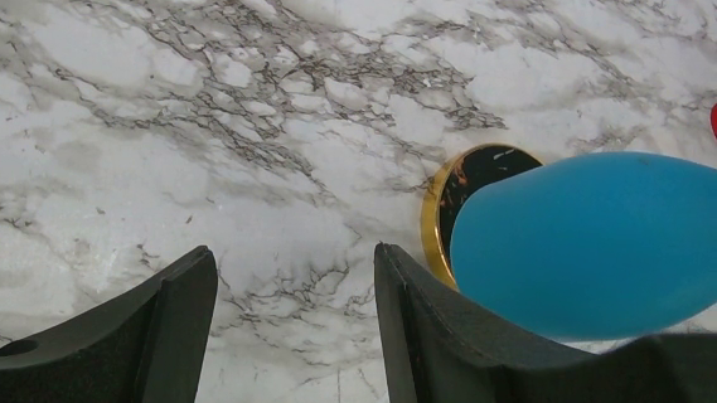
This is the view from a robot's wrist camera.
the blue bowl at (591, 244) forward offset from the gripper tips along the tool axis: 22 mm
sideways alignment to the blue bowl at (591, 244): 111 mm to the right
